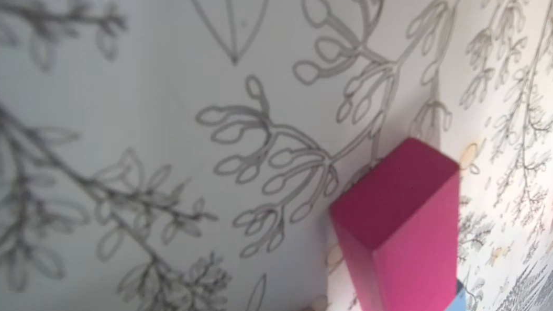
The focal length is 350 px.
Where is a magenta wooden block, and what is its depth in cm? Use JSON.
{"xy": [396, 213], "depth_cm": 7.4}
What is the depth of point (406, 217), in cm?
7.3
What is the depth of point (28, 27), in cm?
3.6
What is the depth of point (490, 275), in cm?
19.3
